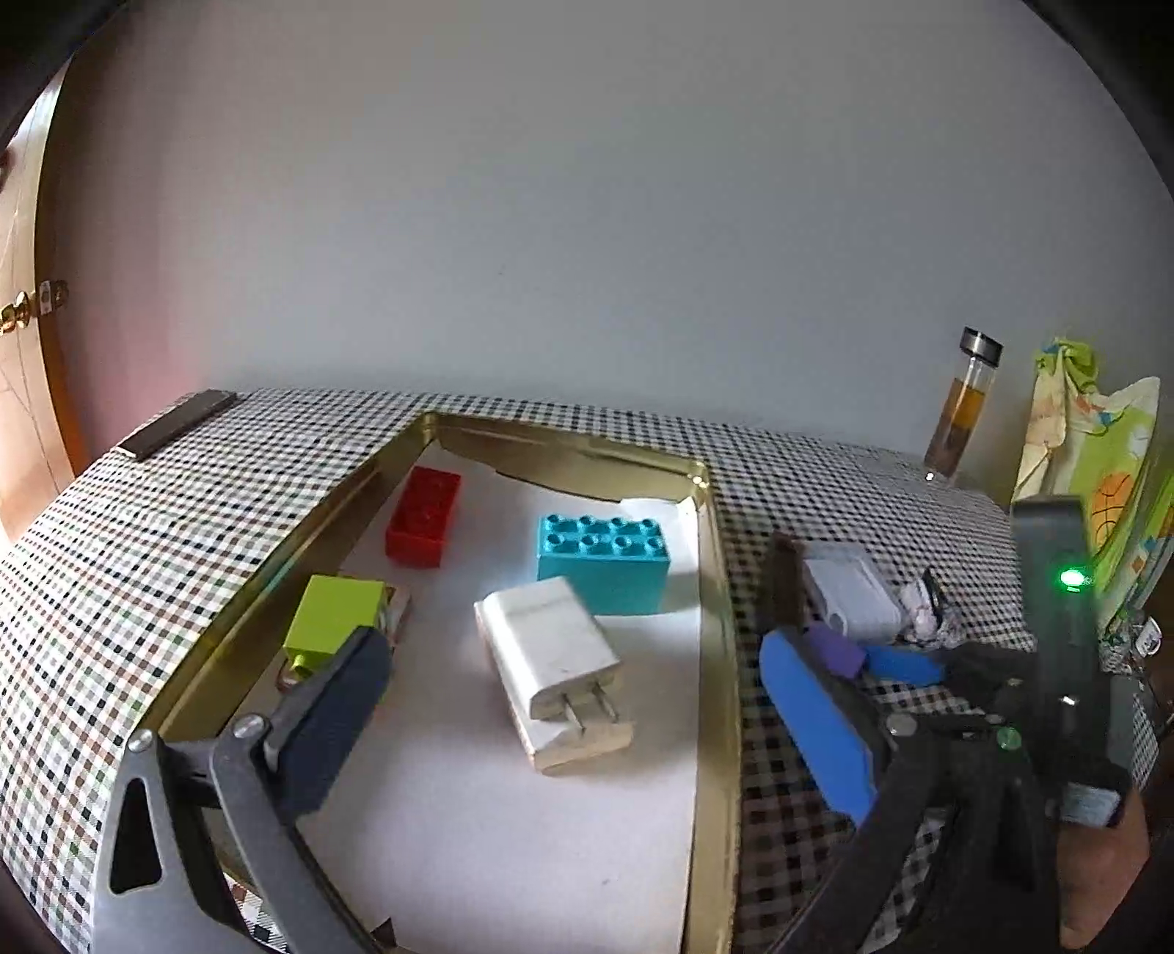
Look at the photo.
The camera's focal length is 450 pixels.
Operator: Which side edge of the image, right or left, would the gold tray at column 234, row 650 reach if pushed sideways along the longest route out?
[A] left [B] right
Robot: [B] right
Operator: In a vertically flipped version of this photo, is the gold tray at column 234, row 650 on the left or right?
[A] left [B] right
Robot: [A] left
